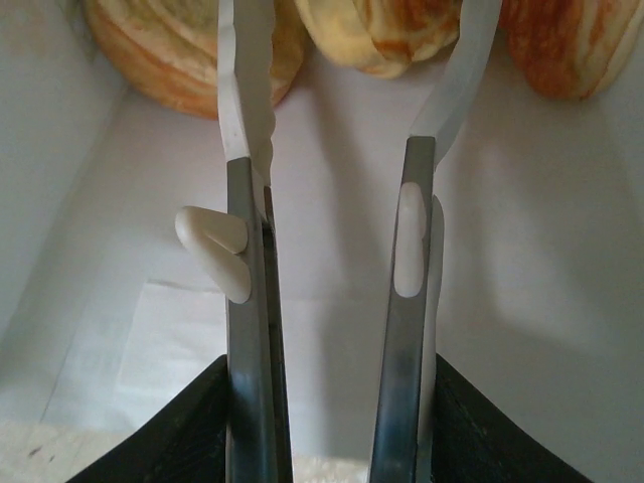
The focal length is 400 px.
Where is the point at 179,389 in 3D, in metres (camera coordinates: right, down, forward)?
(-0.063, 0.067, 0.174)

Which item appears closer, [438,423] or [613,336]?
[438,423]

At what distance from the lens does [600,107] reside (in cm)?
18.9

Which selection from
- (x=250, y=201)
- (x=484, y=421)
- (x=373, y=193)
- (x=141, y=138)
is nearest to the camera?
(x=484, y=421)

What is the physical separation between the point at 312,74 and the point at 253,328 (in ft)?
0.542

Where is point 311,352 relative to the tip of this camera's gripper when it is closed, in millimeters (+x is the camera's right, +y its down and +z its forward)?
(-6, 17, 77)

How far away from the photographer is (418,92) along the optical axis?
201mm

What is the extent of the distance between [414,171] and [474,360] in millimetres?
108

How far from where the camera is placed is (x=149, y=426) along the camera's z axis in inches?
2.45

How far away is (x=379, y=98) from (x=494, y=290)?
4.33 inches

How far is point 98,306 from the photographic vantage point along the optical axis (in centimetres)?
19.0

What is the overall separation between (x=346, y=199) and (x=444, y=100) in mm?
92

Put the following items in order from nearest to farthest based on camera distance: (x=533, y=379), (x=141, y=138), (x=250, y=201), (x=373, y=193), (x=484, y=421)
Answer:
(x=484, y=421)
(x=250, y=201)
(x=533, y=379)
(x=373, y=193)
(x=141, y=138)

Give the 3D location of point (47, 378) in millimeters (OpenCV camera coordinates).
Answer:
(-129, 66, 183)

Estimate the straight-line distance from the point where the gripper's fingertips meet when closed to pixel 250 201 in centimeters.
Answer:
4.6

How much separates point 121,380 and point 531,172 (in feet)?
0.701

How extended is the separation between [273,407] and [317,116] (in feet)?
0.516

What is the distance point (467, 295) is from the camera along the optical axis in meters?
0.173

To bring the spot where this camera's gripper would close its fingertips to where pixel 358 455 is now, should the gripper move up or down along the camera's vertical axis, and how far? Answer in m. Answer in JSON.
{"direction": "down", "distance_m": 0.056}

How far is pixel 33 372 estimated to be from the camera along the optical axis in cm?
18.5

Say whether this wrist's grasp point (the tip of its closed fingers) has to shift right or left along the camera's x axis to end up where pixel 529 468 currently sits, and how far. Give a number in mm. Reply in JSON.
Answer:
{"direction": "right", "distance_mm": 26}

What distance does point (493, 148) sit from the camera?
7.47 inches

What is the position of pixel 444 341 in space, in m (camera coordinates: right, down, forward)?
(0.052, 0.044, 0.169)

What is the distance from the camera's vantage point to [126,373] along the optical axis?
18.0 cm

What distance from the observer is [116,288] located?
191 millimetres

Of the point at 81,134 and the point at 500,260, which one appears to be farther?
the point at 81,134
